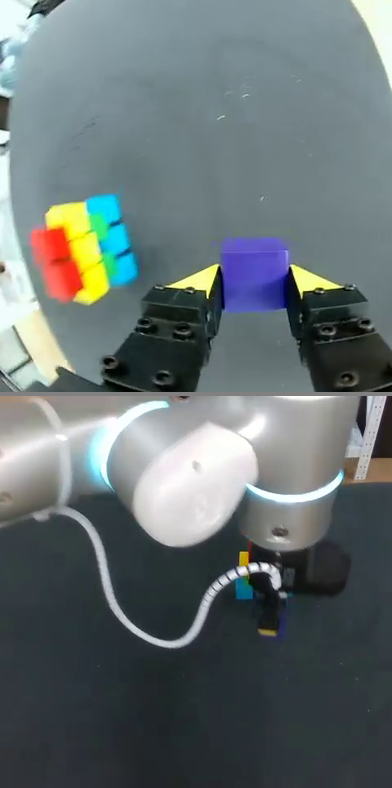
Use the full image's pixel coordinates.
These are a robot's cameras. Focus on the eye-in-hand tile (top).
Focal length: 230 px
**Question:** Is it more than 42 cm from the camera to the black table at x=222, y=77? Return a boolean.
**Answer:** False

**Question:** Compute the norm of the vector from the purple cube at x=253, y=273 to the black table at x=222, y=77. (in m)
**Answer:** 0.210 m.

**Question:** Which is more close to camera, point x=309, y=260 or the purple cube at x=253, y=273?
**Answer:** The purple cube at x=253, y=273.

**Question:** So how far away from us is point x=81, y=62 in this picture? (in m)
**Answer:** 0.300 m.

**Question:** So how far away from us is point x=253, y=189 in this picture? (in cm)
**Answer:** 22.5 cm.

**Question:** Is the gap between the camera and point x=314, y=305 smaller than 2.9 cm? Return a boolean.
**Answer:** False

